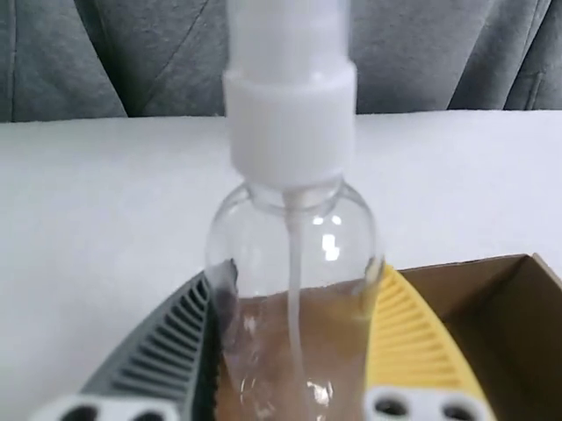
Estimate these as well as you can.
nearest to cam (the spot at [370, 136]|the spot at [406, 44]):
spot at [406, 44]
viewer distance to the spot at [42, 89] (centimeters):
33.7
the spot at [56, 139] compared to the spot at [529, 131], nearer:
spot at [56, 139]
